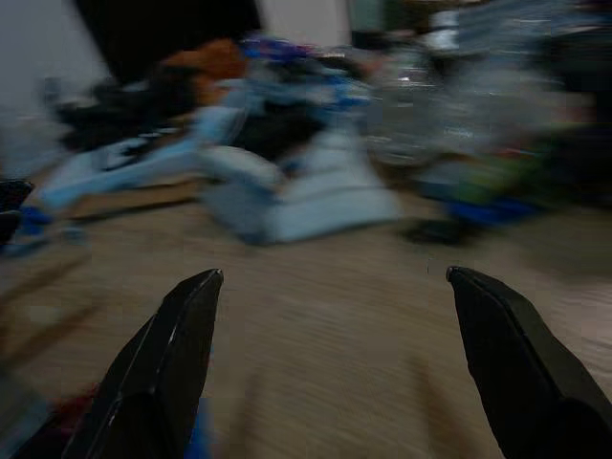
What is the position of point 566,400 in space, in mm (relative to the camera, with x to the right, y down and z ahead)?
(41, 28, 61)

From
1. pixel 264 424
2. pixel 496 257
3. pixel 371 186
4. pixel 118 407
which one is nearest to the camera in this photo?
pixel 118 407

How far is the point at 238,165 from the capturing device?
0.31m

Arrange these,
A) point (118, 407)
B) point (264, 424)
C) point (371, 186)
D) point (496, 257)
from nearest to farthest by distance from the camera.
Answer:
point (118, 407)
point (264, 424)
point (496, 257)
point (371, 186)

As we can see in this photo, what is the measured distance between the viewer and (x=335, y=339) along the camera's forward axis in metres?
0.19

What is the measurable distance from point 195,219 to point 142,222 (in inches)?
2.45

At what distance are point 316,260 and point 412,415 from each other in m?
0.12

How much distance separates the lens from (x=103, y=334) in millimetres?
232

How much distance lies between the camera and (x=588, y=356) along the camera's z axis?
14.8 cm

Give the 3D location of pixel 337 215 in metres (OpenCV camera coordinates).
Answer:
(0.021, -0.006, 0.273)

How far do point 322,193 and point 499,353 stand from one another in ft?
0.71

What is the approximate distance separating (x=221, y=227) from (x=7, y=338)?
6.36 inches

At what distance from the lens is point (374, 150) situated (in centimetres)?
31.4

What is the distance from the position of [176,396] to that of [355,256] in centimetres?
18.2

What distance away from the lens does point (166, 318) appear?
80 mm

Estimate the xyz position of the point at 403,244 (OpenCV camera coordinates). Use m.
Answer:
(0.061, 0.012, 0.244)

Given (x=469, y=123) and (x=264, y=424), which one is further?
(x=469, y=123)

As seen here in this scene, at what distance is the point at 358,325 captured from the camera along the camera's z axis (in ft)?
0.63

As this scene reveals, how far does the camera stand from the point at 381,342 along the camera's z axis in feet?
0.59

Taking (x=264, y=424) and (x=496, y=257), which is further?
(x=496, y=257)

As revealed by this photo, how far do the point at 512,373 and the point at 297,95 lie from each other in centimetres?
34.3

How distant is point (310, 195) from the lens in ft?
0.95

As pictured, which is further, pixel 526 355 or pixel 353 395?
pixel 353 395
